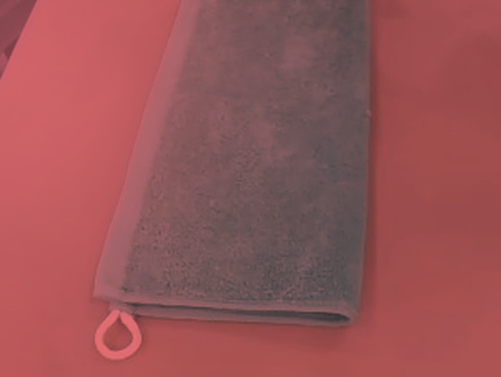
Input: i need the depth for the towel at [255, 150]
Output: 444 mm.
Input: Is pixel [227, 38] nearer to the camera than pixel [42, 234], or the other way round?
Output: Pixel [42, 234].
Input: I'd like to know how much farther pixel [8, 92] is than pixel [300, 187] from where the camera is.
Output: 68 mm.
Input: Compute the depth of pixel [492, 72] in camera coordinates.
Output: 489 mm.
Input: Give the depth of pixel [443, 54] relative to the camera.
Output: 501 mm.
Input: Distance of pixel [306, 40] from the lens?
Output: 509 mm.
